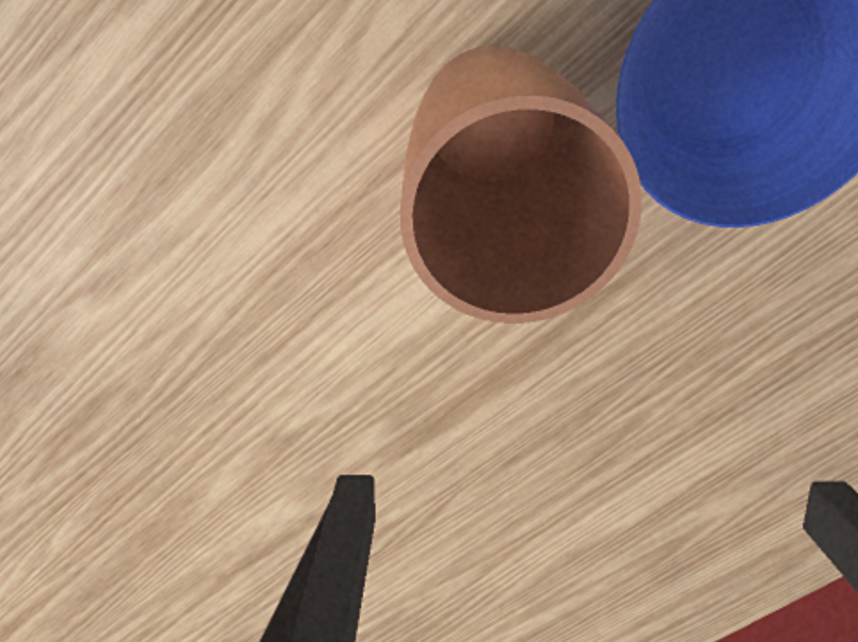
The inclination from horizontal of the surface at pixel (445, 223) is 87 deg.
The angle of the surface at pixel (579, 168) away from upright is 3 deg.
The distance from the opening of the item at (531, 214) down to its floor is 6 in.
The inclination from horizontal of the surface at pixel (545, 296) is 90 deg.
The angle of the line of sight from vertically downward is 30 deg.
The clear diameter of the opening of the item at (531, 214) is 3 in.
